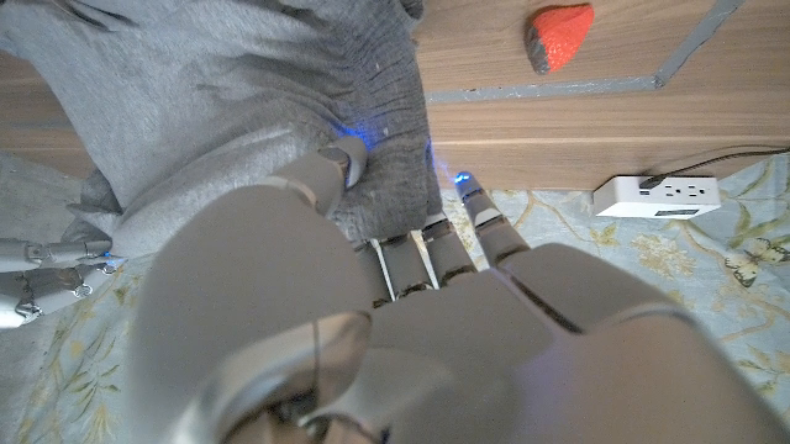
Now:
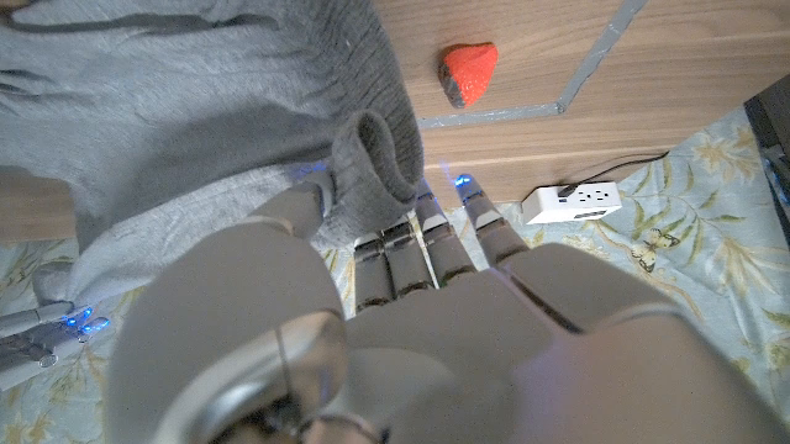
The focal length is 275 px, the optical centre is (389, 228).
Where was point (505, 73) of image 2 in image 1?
[599, 39]
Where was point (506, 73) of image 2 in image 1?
[600, 39]
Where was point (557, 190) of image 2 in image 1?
[639, 181]
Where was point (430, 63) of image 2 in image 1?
[517, 26]
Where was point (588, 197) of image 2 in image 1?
[677, 192]
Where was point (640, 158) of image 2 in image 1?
[755, 149]
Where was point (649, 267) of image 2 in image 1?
[747, 281]
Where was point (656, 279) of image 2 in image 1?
[753, 295]
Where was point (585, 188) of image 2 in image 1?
[675, 181]
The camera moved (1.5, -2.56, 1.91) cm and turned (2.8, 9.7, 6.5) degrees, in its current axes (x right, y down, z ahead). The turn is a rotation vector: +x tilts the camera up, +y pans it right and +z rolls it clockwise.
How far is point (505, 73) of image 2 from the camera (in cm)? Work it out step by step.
In image 1: (599, 39)
Lens distortion: small, but non-square pixels can throw off triangulation
Estimated depth ≈ 26.6 cm
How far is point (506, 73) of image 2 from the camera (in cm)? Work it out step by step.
In image 1: (600, 39)
Lens distortion: small, but non-square pixels can throw off triangulation
Estimated depth ≈ 26.6 cm
